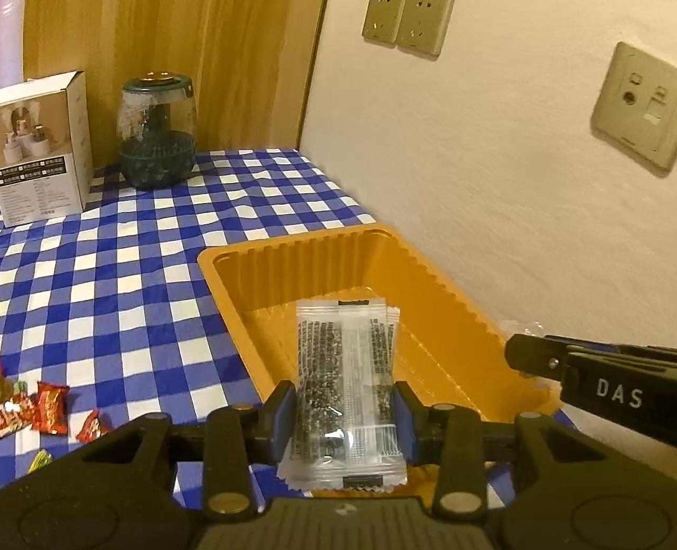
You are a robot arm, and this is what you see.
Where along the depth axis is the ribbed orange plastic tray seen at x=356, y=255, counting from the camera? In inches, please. 16.8 in, roughly.
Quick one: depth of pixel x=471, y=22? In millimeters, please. I'd say 363 mm.
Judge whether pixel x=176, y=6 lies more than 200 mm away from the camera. yep
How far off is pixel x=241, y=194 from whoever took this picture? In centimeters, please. I'd say 57.1 cm.
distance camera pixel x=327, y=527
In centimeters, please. I'd say 5.3 cm.
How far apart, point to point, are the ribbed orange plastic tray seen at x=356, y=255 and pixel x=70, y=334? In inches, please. Around 12.1 in.
